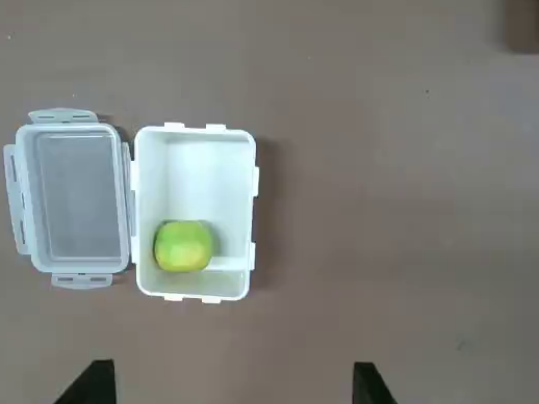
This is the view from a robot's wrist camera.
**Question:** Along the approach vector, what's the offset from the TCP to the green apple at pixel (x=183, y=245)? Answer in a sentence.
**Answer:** The green apple at pixel (x=183, y=245) lies ahead of the gripper tips, along the gripper axis, by 15.1 in.

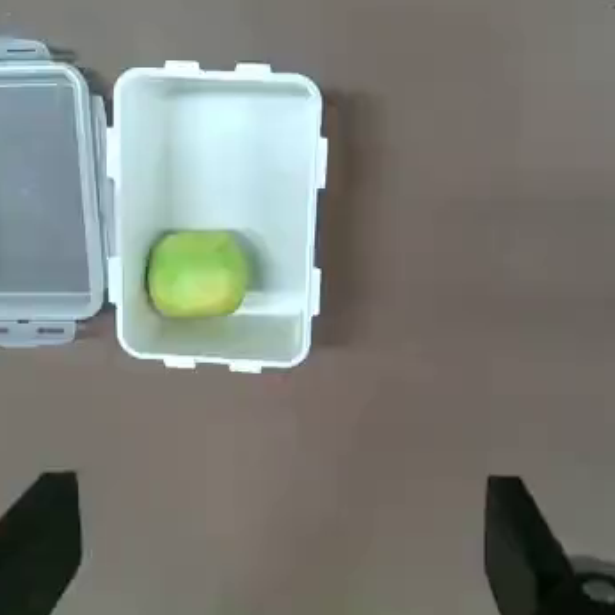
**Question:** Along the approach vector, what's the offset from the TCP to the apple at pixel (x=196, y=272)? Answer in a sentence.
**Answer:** The apple at pixel (x=196, y=272) lies ahead of the gripper tips, along the gripper axis, by 15.1 in.

